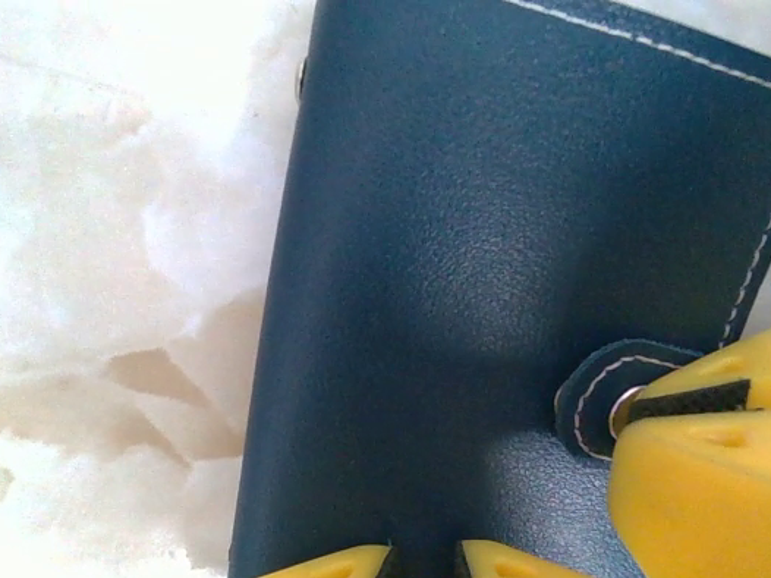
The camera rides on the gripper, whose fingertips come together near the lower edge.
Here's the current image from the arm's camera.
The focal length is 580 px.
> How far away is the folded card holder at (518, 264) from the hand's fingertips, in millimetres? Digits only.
51
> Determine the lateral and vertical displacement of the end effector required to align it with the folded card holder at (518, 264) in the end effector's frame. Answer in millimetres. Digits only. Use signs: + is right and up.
13, 48
